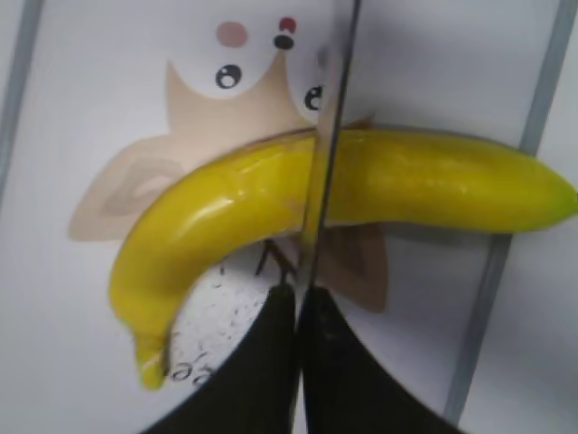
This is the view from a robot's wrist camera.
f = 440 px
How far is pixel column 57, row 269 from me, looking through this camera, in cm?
20.1 cm
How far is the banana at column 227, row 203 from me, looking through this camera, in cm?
16.2 cm
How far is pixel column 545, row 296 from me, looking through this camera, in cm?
20.0 cm
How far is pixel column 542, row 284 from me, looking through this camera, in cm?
19.9 cm
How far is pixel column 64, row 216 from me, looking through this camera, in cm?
19.8 cm
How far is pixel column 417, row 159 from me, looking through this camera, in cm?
16.3 cm
